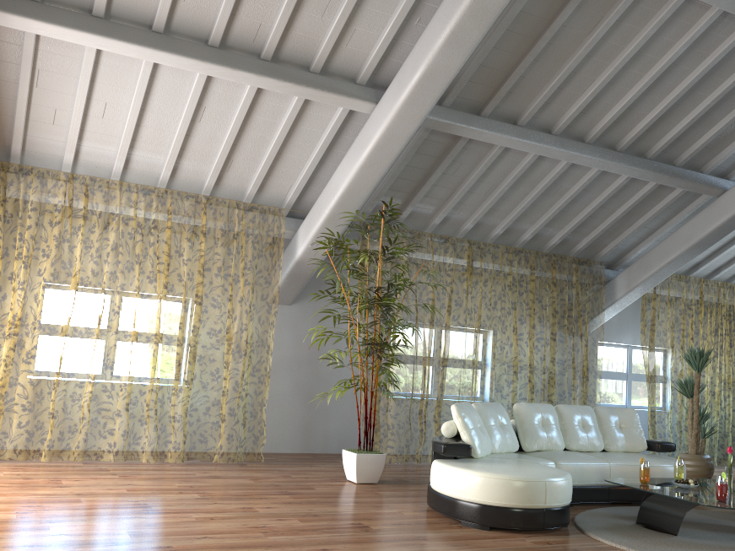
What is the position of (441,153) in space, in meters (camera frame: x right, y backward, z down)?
(0.75, -7.49, -1.22)

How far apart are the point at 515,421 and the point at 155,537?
342cm

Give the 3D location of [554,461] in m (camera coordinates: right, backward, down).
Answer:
(1.53, -6.07, 1.51)

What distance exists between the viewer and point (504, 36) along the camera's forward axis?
6262 millimetres

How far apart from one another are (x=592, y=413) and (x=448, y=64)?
3.50 metres

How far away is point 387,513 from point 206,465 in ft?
7.92

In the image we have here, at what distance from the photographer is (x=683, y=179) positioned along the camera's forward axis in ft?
26.2

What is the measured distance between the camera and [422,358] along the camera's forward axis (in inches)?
519

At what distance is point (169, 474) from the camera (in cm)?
639

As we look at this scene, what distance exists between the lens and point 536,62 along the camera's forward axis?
6.56m

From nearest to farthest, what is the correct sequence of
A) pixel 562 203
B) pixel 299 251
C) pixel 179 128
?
pixel 179 128, pixel 299 251, pixel 562 203

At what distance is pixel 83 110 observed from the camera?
6339 millimetres

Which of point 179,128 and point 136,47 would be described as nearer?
point 136,47

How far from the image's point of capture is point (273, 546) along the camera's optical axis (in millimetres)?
4160

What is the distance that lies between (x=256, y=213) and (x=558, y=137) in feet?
23.9

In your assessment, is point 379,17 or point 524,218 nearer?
point 379,17

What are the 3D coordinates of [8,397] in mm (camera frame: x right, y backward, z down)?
(-6383, -13559, 2158)

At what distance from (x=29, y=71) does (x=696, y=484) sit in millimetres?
5925

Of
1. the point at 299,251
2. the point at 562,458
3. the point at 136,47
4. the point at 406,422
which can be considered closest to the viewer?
the point at 136,47

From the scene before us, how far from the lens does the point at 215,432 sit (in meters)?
12.9

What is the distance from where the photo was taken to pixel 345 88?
6336 mm

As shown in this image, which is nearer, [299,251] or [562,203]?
[299,251]

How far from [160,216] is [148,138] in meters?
7.05
